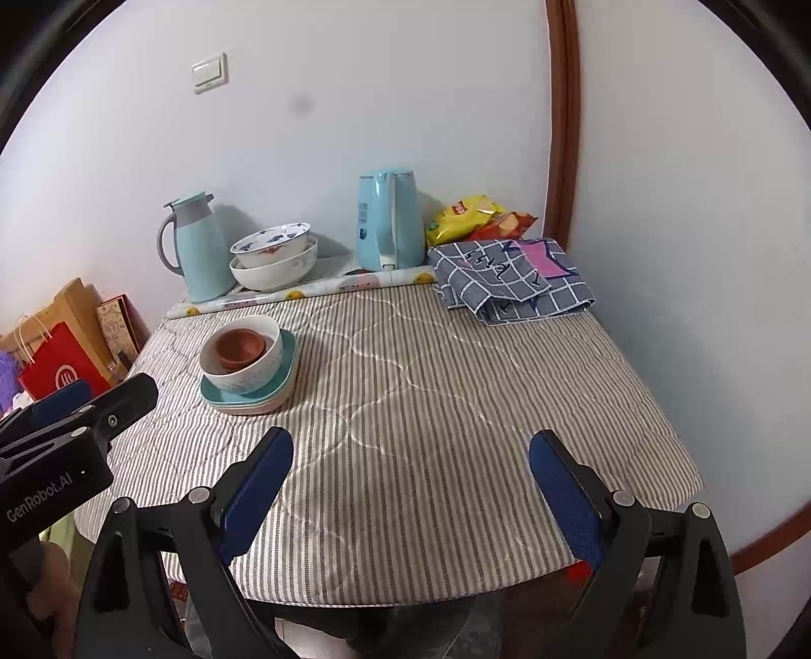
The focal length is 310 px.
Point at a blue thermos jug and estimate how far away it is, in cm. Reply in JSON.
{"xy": [390, 223], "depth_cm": 49.7}
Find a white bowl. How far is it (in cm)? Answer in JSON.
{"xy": [280, 275], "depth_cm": 54.2}
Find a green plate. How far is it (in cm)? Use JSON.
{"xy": [223, 399], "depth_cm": 35.0}
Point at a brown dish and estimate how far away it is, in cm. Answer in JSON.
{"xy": [241, 346], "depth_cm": 38.9}
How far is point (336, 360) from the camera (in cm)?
44.1
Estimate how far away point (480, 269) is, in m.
0.529
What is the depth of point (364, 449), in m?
0.328
